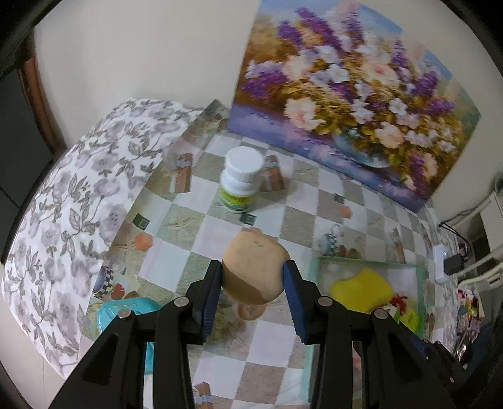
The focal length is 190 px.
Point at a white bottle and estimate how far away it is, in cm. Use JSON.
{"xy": [240, 176], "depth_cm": 23.8}
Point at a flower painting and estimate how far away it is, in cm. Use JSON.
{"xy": [334, 84], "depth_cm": 28.7}
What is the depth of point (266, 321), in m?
0.246
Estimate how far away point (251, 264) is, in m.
0.115
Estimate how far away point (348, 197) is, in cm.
38.6
